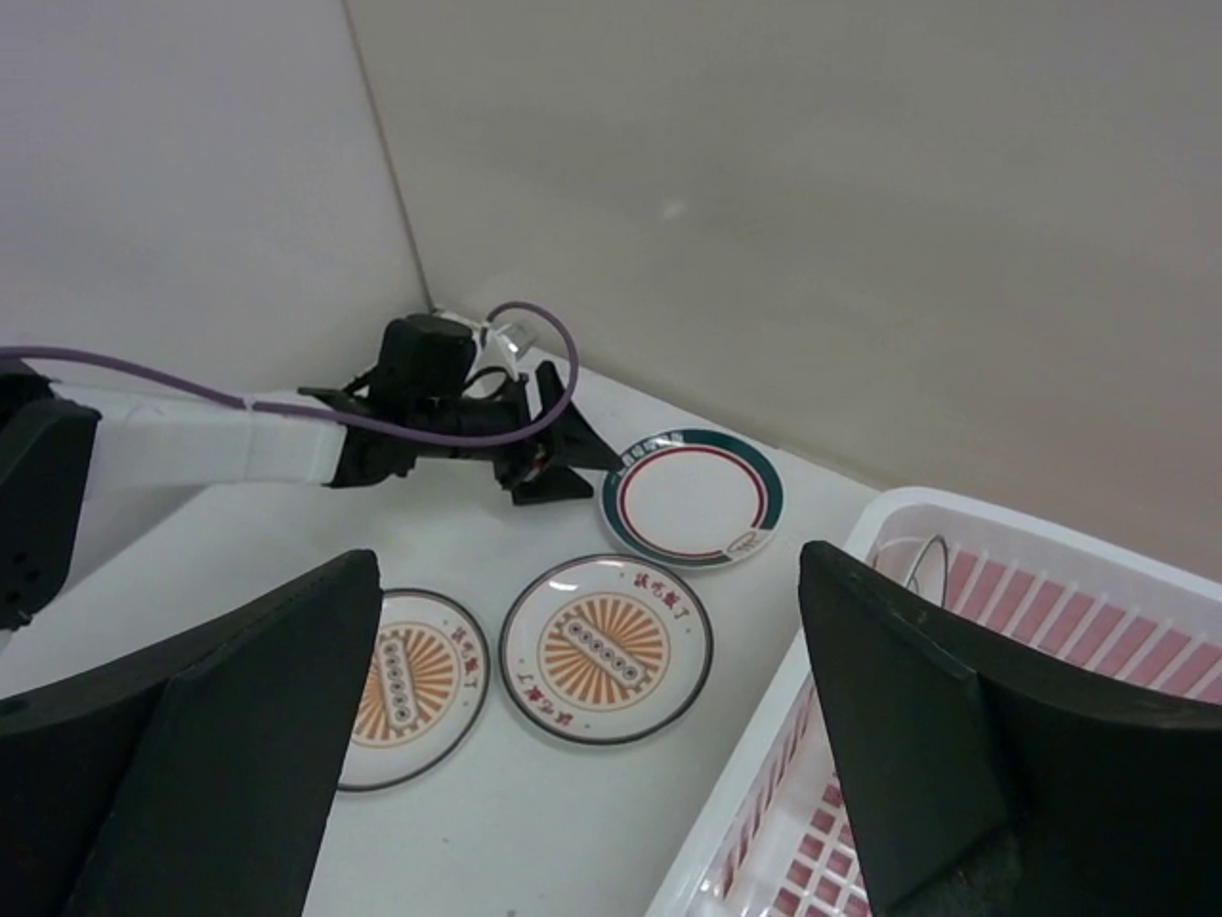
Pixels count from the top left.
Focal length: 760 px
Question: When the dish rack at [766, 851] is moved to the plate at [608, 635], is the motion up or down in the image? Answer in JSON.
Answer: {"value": "up"}

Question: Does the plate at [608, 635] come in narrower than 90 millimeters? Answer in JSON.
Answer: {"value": false}

